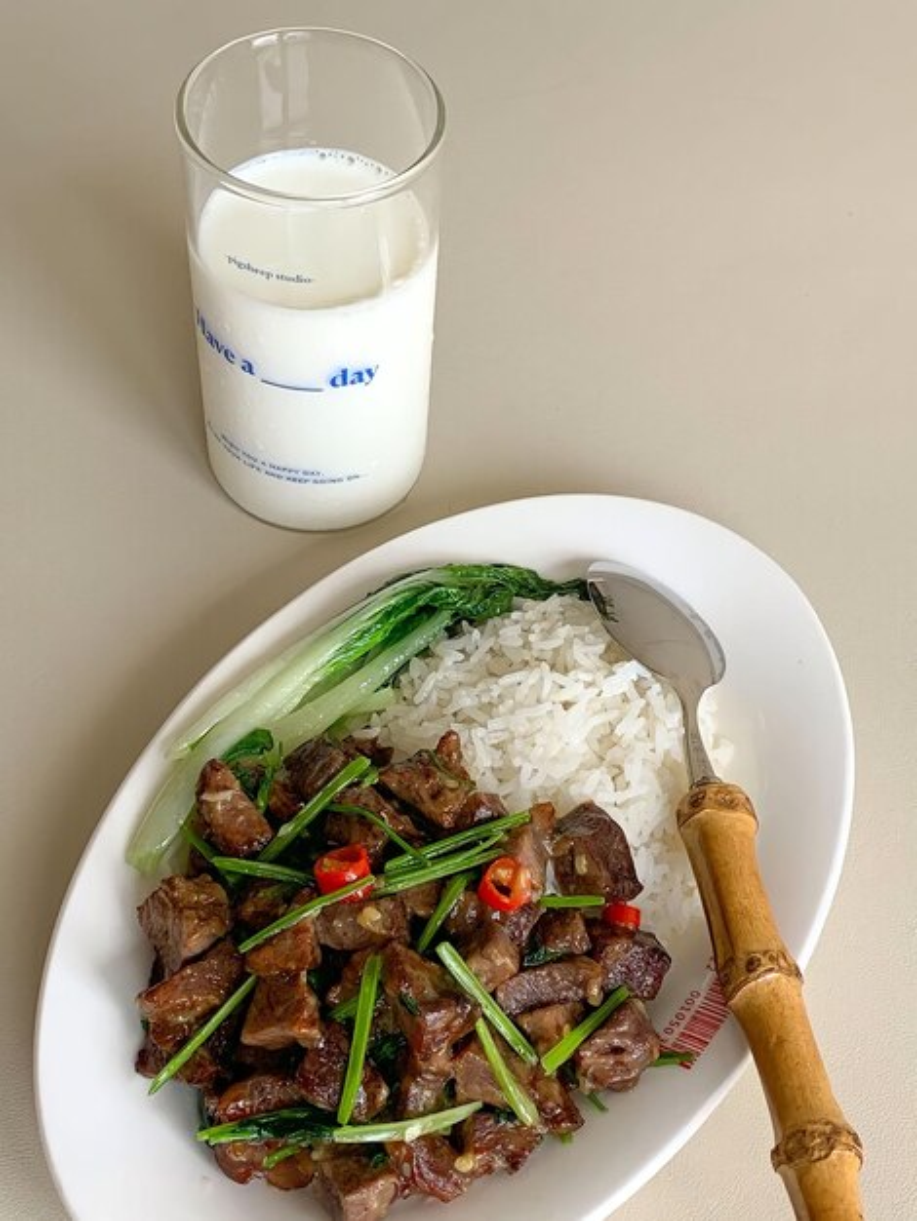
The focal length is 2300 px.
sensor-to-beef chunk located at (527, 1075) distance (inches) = 23.3
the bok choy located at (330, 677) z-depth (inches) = 26.5
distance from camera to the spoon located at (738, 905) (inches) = 23.7
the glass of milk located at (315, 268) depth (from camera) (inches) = 25.5
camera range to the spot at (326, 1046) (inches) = 22.9
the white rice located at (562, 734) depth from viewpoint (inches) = 26.0
